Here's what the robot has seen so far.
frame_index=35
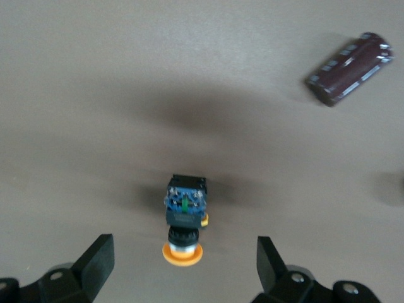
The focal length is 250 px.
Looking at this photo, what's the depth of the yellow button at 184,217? Approximately 21.5 cm
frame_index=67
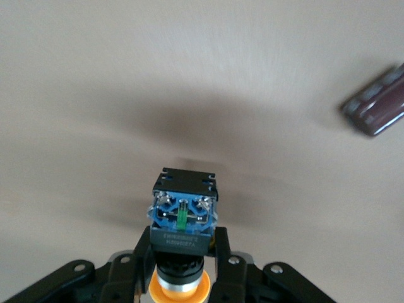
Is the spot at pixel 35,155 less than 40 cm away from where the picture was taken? Yes
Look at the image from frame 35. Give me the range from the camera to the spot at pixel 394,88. Approximately 20.2 cm
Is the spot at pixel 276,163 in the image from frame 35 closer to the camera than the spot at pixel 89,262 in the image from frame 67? No
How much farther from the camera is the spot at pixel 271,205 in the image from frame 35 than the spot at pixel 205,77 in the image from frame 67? 5.5 cm
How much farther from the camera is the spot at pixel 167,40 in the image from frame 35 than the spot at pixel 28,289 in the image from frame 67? 10.1 cm
